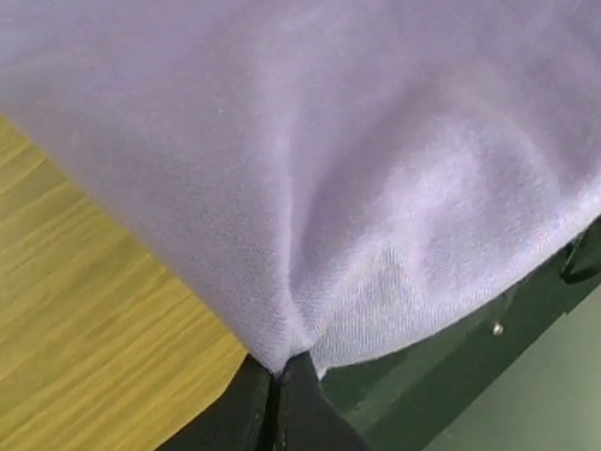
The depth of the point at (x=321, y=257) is 5.7 in.
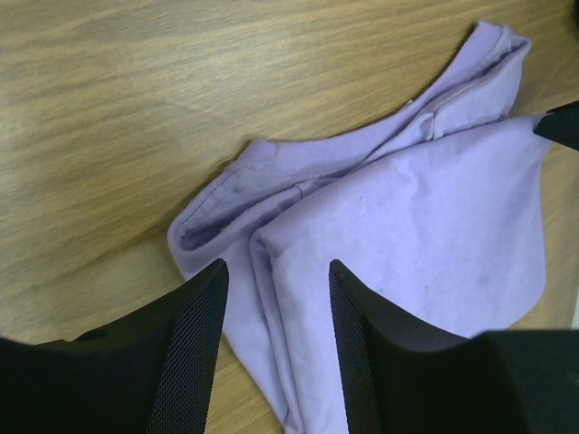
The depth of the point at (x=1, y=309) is 5.7 in.
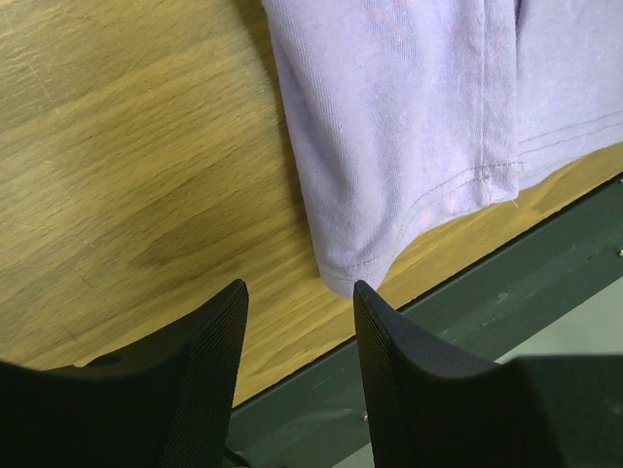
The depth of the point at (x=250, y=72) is 4.8 in.
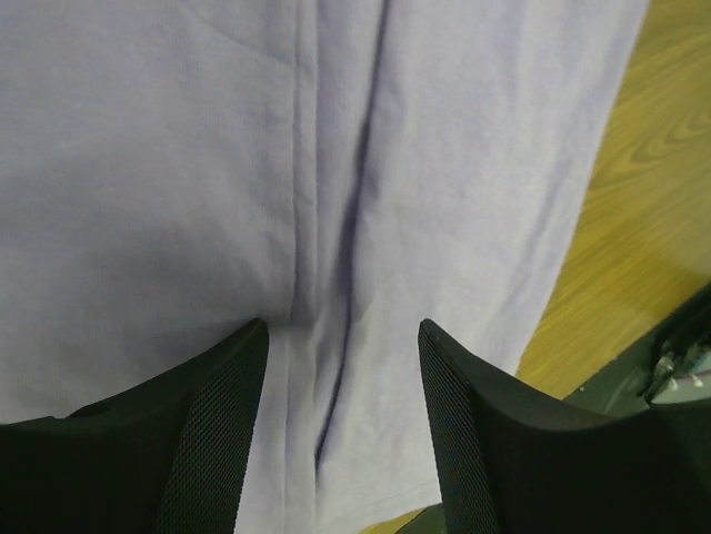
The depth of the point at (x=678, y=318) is 15.3 in.
